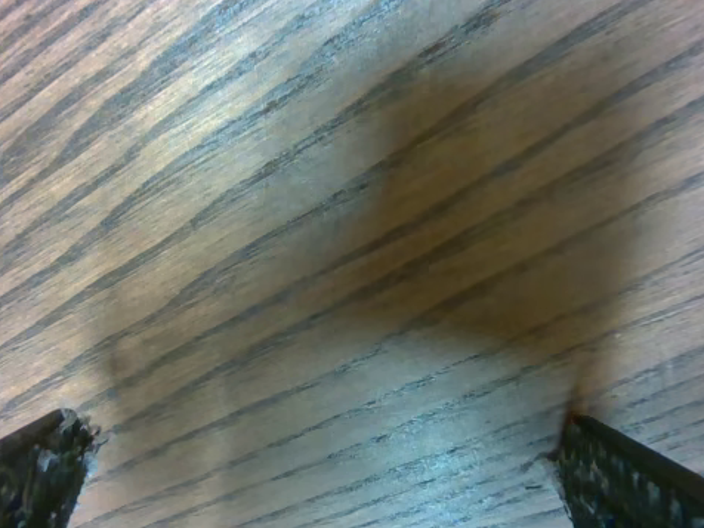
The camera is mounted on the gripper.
Q: depth of the point at [259, 40]
Answer in cm. Use a full sentence.
A: The point at [259, 40] is at a depth of 8.3 cm.
Q: how far apart the point at [210, 163] and the point at [351, 277]
Answer in cm. Use a full sentence.
A: The real-world distance between the point at [210, 163] and the point at [351, 277] is approximately 3.5 cm.
Q: Find the distance between the point at [484, 197] and the camera. Answer in cm. Use a full sentence.
A: The point at [484, 197] appears at a camera distance of 8.7 cm.
Q: How far from the camera would you say the point at [505, 71] is in cm? Use a full sentence.
A: The point at [505, 71] sits 8.1 cm from the camera.
Q: Give me the direct distance from the point at [62, 462] to the point at [259, 40]. Answer in cm. Reply in plain English.
A: Straight-line distance, the point at [62, 462] to the point at [259, 40]: 8.3 cm.
Q: The point at [505, 71] from the point at [484, 197], distance in cm? Use a full sentence.
A: From the point at [505, 71] to the point at [484, 197] it is 2.1 cm.
